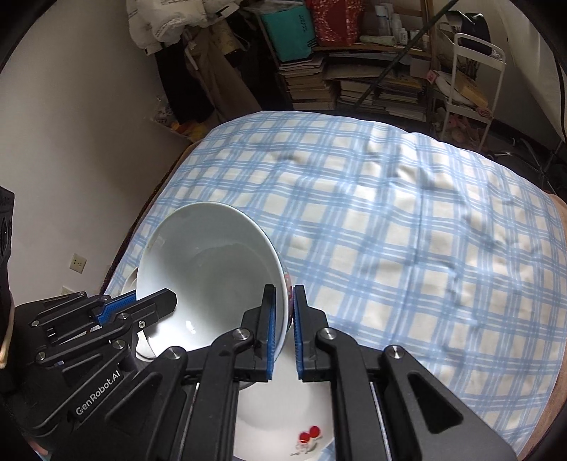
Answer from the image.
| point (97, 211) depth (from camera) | 32.2 inches. |
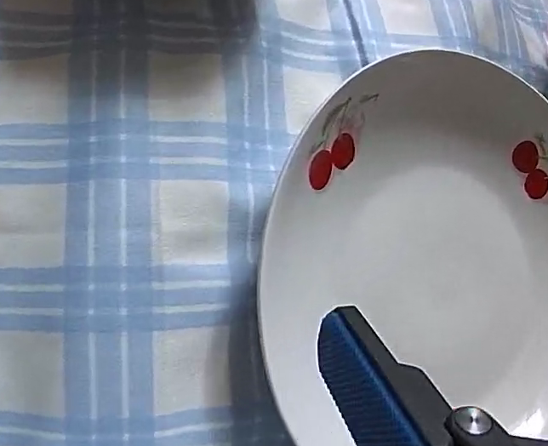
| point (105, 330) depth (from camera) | 6.4 inches. |
